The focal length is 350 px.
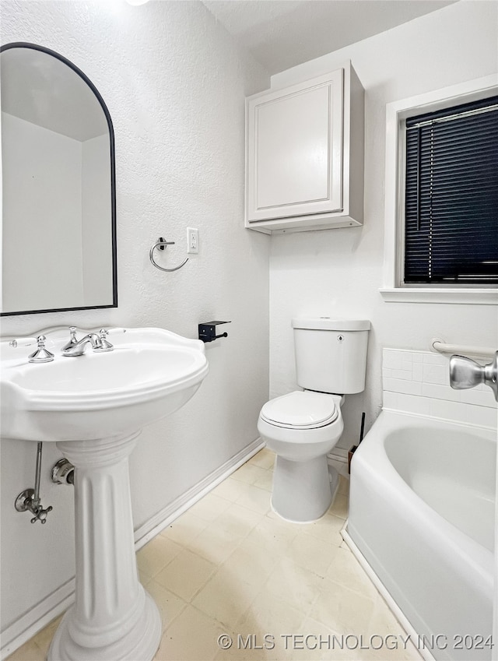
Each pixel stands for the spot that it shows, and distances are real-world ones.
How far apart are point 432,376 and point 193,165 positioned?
153 centimetres

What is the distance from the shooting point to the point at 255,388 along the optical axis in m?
2.18

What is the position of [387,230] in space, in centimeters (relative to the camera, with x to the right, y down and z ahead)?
(72, -52, 183)

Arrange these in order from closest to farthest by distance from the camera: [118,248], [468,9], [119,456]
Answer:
[119,456] → [118,248] → [468,9]

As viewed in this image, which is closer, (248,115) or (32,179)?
(32,179)

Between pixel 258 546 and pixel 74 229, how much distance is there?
139 centimetres

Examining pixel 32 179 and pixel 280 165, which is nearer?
pixel 32 179

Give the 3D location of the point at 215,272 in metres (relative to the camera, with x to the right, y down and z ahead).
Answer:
(-0.17, -0.29, 1.79)

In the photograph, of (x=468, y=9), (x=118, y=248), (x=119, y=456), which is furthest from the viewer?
(x=468, y=9)

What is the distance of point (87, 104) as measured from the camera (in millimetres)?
1181

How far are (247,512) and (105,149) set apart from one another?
5.28 ft

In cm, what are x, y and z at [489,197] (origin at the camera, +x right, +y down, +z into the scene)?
(113, -63, 165)

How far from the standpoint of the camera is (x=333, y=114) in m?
1.67

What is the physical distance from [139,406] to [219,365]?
3.56 feet

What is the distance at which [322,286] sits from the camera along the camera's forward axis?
81.5 inches

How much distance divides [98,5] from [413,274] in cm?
174

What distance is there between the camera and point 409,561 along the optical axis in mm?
1052

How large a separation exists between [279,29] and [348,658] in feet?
8.41

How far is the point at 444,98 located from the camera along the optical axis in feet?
5.46

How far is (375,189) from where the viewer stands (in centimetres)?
187

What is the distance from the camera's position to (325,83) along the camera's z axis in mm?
1679

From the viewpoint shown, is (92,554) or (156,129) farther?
(156,129)

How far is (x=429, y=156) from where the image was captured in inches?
70.7
